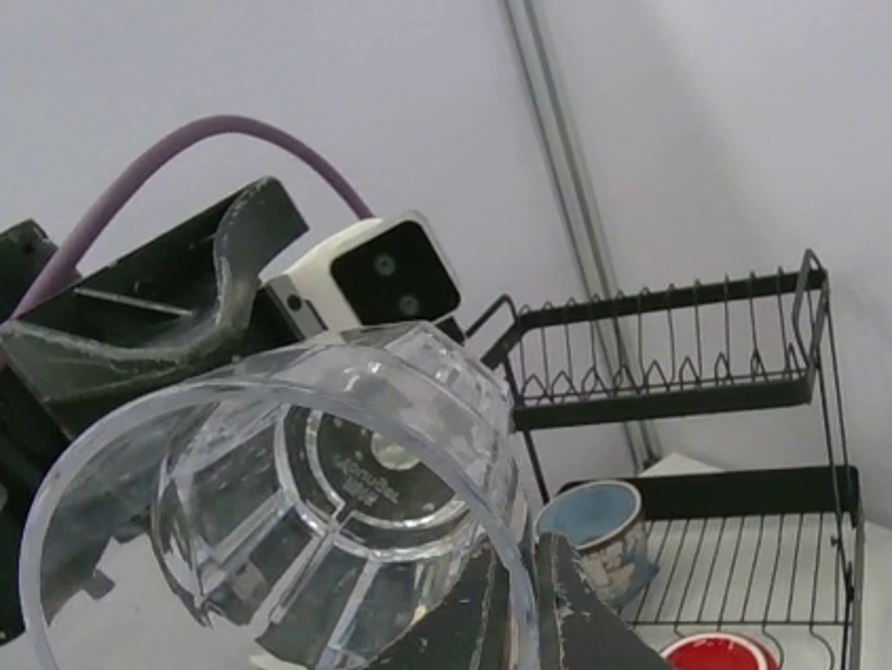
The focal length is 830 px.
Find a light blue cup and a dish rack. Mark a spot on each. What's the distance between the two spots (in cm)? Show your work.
Light blue cup: at (599, 514), depth ≈ 68.4 cm
Dish rack: at (757, 550), depth ≈ 73.9 cm
Difference in the image plane ≈ 14.9 cm
Depth difference = 73.9 - 68.4 = 5.5 cm
Distance = √(difference in the image plane² + depth difference²) = √(14.9² + 5.5²) = 15.9 cm
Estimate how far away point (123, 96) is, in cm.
63.4
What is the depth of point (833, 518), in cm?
74.4
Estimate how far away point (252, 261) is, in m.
0.24
